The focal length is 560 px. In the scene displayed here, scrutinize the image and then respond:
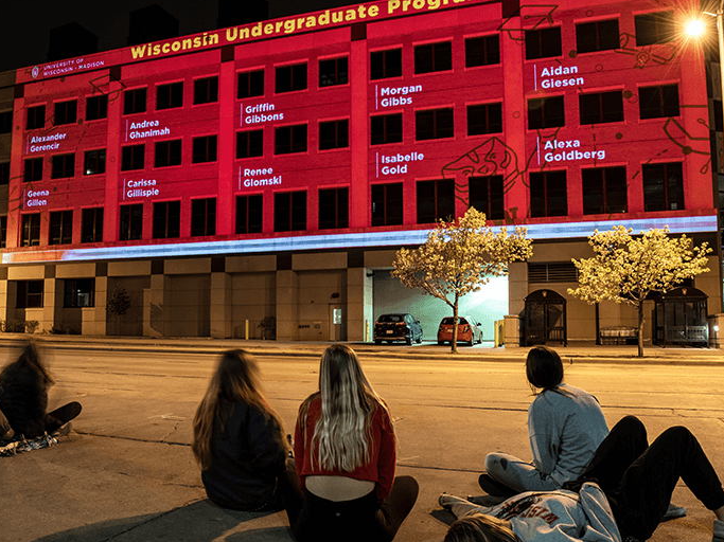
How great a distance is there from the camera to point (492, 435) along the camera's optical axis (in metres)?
7.40

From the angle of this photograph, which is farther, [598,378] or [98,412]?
[598,378]

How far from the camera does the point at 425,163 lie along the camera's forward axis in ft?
103

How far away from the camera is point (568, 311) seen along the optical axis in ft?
97.1

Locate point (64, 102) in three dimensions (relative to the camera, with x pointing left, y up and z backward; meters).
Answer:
(21.16, 12.01, -38.52)

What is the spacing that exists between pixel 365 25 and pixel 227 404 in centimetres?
3268

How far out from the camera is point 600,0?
30.1m

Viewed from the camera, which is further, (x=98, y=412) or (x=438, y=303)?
(x=438, y=303)

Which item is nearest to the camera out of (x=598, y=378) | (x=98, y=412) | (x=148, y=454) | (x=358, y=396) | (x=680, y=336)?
(x=358, y=396)

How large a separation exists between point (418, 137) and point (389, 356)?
46.8ft

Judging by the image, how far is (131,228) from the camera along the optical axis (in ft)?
119

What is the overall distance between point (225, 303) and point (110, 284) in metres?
8.58

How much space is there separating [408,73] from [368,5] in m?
5.00

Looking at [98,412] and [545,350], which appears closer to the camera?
[545,350]

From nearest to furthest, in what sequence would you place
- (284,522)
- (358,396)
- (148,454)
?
1. (358,396)
2. (284,522)
3. (148,454)

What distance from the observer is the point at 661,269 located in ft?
74.0

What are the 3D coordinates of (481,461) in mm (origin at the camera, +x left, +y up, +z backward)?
(-1287, -2059, -6141)

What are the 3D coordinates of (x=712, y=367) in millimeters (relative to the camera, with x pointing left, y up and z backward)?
(-10917, -3035, -18247)

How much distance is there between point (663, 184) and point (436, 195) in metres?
11.0

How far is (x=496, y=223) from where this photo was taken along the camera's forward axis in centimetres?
3005

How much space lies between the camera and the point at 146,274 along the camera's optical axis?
35.5 metres

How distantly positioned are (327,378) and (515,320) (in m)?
24.9

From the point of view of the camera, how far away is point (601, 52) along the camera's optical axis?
29.9 metres
